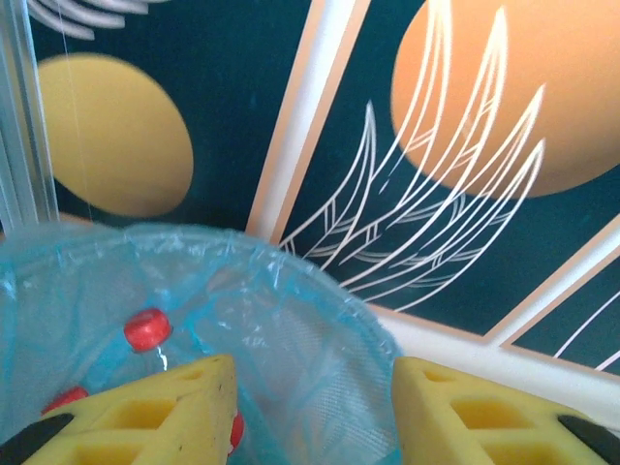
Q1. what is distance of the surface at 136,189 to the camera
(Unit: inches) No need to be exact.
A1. Estimated at 16 in.

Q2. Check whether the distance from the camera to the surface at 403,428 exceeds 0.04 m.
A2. yes

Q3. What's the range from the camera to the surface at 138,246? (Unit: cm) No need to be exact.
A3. Somewhere near 24 cm.

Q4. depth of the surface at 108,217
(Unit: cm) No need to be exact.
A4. 45 cm.

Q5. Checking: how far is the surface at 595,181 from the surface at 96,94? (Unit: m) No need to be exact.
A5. Around 0.47 m, point to point.

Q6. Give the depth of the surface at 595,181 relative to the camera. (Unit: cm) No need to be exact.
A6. It's 36 cm away.

